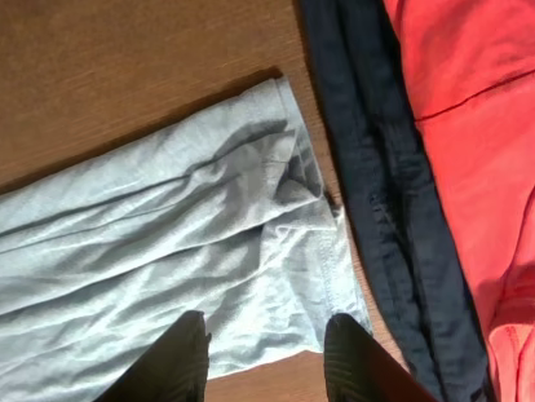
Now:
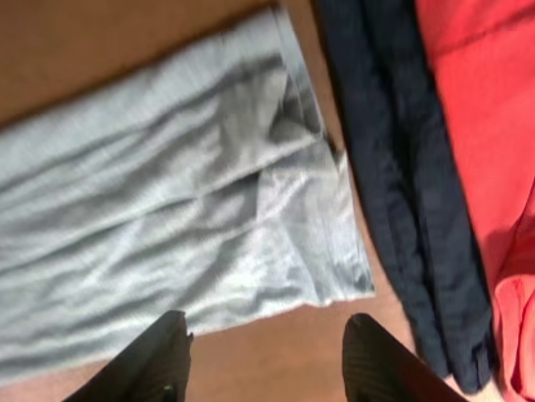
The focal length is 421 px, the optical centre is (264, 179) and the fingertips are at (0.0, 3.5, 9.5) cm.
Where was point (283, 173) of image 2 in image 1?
[285, 226]
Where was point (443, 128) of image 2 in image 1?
[432, 184]
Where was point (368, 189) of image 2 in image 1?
[365, 240]
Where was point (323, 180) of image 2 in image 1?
[322, 232]
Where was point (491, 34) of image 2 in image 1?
[471, 101]
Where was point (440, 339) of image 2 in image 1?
[439, 385]
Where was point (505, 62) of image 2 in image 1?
[486, 125]
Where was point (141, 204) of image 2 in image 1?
[153, 252]
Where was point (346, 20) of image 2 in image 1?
[341, 88]
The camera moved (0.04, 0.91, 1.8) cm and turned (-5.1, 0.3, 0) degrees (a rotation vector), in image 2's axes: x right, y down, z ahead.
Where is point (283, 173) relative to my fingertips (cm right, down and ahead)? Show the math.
Match in image 1: (285, 226)
Lens distortion: small
With the camera's turn undone = (285, 226) rotated by (5.1, -0.3, 0) degrees = (283, 188)
Parallax in y = 188 − 173 = 15 px
Pixels from centre = 188 − 179 = 9 px
Depth = (focal length × move down − pixels from centre × move ahead) ÷ parallax = (421 × 0.91 − 9 × 1.8) ÷ 15 = (383.11 − 16.2) ÷ 15 = 366.91 ÷ 15 = 24.5 cm
Right of the camera = (x − centre x) × depth ÷ focal length = (283 − 264) × 24.5 ÷ 421 = 1.1 cm
Down from the camera = (y − centre y) × depth ÷ focal length = (173 − 179) × 24.5 ÷ 421 = -0.3 cm
Offset = (right, down, depth) − fingertips = (1.1, -0.3, 24.5) − (0.0, 3.5, 9.5) = (1.1, -3.8, 15.0) cm
Would closing now pinch that exact spot? no
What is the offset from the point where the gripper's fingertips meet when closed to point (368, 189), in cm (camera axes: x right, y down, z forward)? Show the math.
Match in image 1: (365, 240)
Lens distortion: small, but the point shifts too little to triangulate reliably
Depth by eye ≈ 25.9 cm
Right of the camera = (x − centre x) × depth ÷ focal length = (368 − 264) × 25.9 ÷ 421 = 6.4 cm
Down from the camera = (y − centre y) × depth ÷ focal length = (189 − 179) × 25.9 ÷ 421 = 0.6 cm
Offset = (right, down, depth) − fingertips = (6.4, 0.6, 25.9) − (0.0, 3.5, 9.5) = (6.4, -2.9, 16.4) cm
Would closing now pinch that exact spot? no
